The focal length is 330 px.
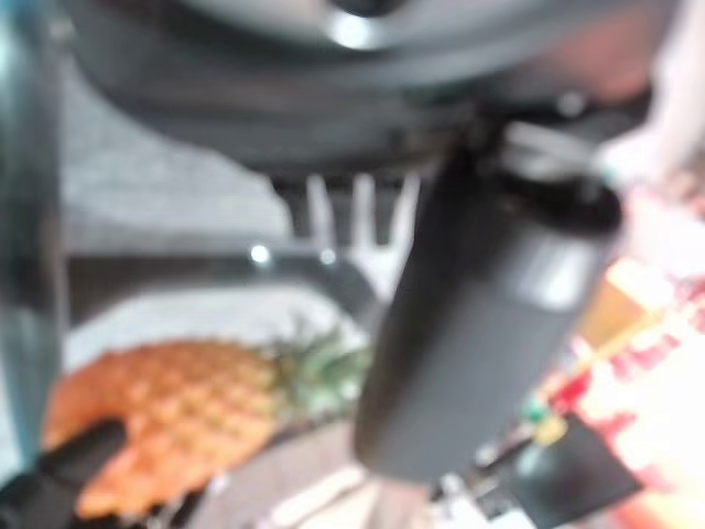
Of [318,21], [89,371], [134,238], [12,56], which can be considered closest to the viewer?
[318,21]

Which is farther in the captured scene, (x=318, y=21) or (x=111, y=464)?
(x=111, y=464)

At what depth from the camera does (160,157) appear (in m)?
0.193

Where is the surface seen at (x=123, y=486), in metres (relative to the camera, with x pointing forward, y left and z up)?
(0.145, 0.107, -0.092)

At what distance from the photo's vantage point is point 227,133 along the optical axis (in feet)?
0.214

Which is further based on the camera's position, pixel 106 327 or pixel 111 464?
pixel 106 327

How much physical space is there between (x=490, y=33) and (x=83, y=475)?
17.2 cm

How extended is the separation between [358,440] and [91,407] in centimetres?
13.0

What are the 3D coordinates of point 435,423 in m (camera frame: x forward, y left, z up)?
(0.076, -0.015, -0.033)

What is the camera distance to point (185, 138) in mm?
67

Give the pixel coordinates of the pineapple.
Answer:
[176, 414]

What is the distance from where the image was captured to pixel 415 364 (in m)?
0.068

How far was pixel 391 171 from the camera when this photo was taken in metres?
0.076

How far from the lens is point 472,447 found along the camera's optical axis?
82 millimetres

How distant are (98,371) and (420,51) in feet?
0.615

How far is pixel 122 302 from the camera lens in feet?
0.742

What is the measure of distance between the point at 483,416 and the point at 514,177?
0.051 metres

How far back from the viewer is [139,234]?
8.27 inches
